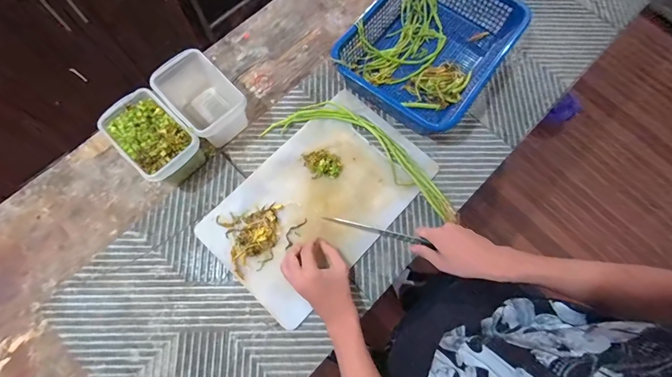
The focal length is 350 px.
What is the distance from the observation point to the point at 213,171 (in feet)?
2.160

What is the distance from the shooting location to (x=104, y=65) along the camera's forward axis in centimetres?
123.1

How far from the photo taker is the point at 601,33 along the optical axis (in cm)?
78.4

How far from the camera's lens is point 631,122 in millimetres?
1865

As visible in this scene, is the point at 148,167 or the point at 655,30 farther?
the point at 655,30

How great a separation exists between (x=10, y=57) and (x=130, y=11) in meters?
0.383

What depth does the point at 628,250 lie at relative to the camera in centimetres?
160.2

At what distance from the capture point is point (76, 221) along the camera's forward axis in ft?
2.076

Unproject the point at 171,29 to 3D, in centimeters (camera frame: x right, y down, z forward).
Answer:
(-63.3, -61.2, 134.3)

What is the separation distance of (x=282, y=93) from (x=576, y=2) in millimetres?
698

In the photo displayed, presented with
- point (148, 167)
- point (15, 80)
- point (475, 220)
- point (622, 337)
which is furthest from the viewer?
point (475, 220)

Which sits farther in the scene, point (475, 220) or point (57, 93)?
point (475, 220)

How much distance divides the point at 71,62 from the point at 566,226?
2104mm

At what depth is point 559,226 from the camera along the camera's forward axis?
5.330 ft

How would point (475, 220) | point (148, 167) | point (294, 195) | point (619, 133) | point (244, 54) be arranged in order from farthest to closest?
point (619, 133) > point (475, 220) > point (244, 54) > point (294, 195) > point (148, 167)

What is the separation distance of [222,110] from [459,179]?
0.480m

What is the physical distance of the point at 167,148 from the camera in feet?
1.861

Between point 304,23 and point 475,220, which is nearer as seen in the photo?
point 304,23

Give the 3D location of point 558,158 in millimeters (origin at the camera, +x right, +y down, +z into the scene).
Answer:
(1088, -149, 1710)

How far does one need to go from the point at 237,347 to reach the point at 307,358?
0.380 ft

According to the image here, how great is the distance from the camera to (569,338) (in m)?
0.352

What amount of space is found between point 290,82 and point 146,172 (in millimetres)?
323

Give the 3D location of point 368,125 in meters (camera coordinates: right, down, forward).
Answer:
(0.063, -0.122, 0.671)
